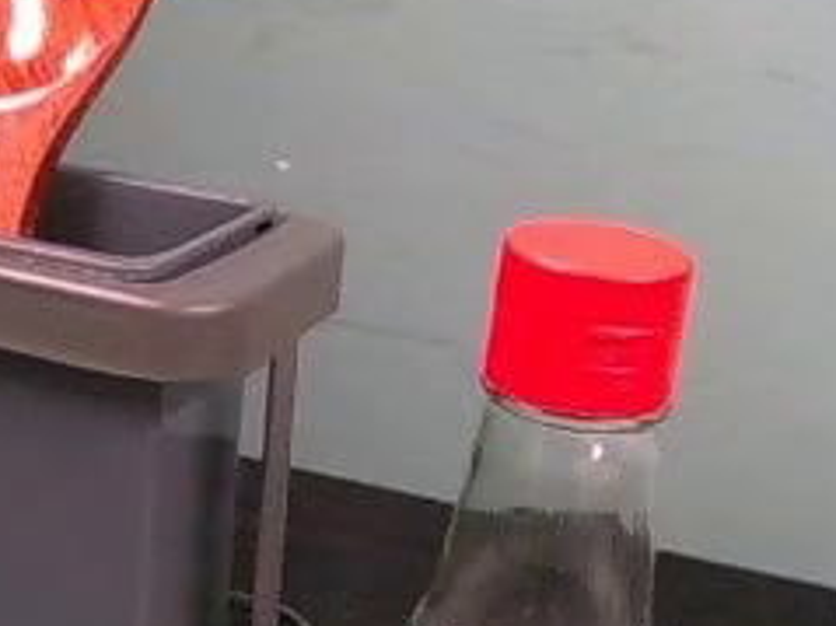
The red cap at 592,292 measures 2.7 centimetres across.
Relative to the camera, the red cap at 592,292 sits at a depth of 19.0 centimetres.
